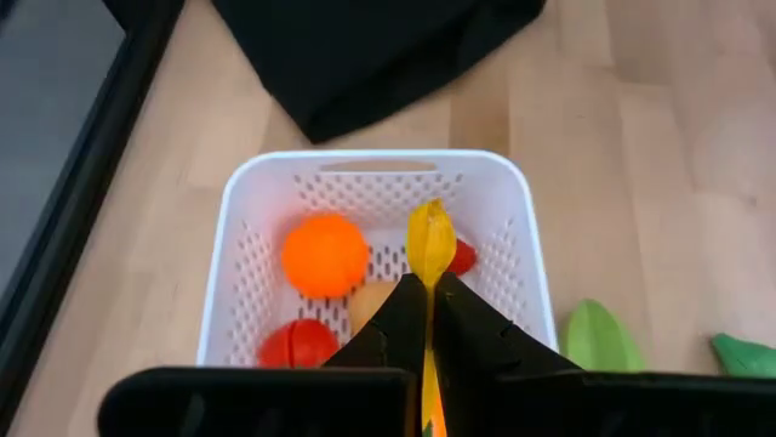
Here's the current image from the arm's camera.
Moving the round orange toy fruit at (x=324, y=255) over to the green vegetable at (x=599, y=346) requires a horizontal shift in the frame to the right.
For the green vegetable versus the round orange toy fruit at (x=324, y=255) in the camera frame, the vertical direction is down.
